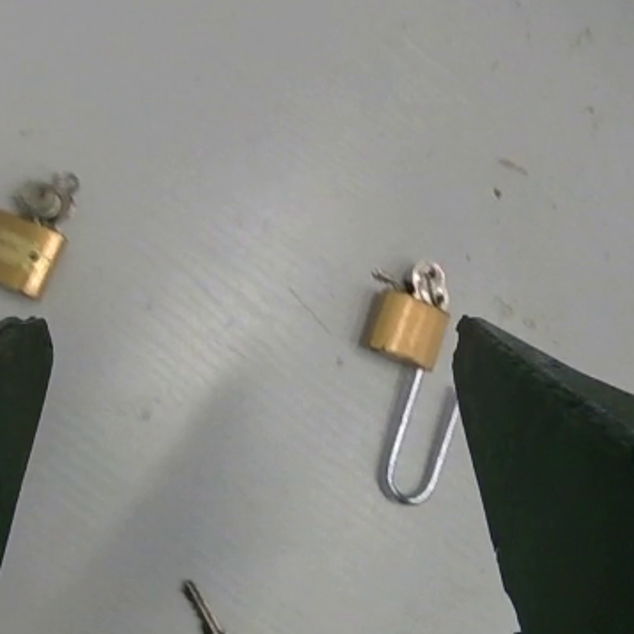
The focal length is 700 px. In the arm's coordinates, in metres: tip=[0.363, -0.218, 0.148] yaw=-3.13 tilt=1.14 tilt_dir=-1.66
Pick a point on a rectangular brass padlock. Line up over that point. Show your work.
Rectangular brass padlock: at (16, 252)
Where the gripper would land: (181, 378)
Error right in the image ≈ -0.063 m
Error up in the image ≈ 0.043 m
Image right, in the arm's axes = (cos(yaw), sin(yaw)) = (cos(-3.13), sin(-3.13)) = (-1.000, -0.012)
Image up, in the arm's axes = (-sin(yaw), cos(yaw)) = (0.012, -1.000)
Move = error right · image right + error up · image up = -0.063 · (-1.000, -0.012) + 0.043 · (0.012, -1.000) = (0.064, -0.042) m
New position = tip + move = (0.363, -0.218) + (0.064, -0.042) = (0.427, -0.260) m
Length of the move = √(0.064² + (-0.042)²) = 0.077 m
Lined up already (within 0.02 m)? 0.077 ≥ 0.02, so no
